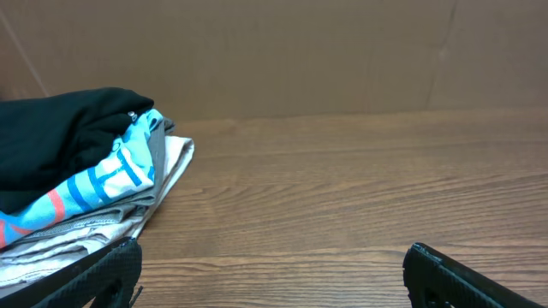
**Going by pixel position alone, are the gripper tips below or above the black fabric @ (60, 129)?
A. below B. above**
A. below

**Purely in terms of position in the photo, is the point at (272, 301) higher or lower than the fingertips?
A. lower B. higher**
A. lower

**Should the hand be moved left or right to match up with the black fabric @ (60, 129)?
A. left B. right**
A. left

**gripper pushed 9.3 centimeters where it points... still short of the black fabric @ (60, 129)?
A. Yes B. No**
A. Yes

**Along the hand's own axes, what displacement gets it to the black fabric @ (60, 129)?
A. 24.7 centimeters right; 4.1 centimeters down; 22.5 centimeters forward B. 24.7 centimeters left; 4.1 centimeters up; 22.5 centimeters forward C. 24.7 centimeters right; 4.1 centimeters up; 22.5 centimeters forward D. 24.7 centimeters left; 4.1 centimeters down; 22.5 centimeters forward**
D. 24.7 centimeters left; 4.1 centimeters down; 22.5 centimeters forward

